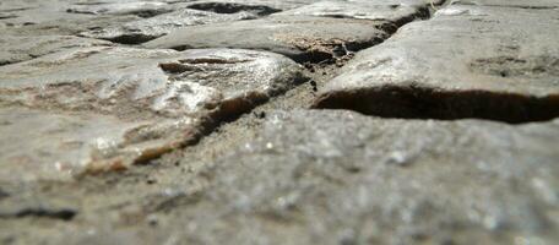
i need the depth for the spot at (555, 205)
I need it in cm. Roughly is fine. Just the number.

36

I need the actual distance from the spot at (0, 181) to the cracked stone seen at (281, 36), not the on-screen one. I need it in cm. Roughly is fine. Just the number.

26

How much distance separates the camera from the cracked stone seen at (281, 36)? I need it in cm. Roughly is fine. Just the number.

59

Is it more than 20 cm from the camera to the spot at (498, 107)? Yes or no?

Yes

Give me the depth of the spot at (0, 181). I need it in cm. Roughly is fine. Just the number.

40

How far does the spot at (391, 146) lie from the point of view of this shot? I need it in cm. Roughly is fine. Just the number.

40

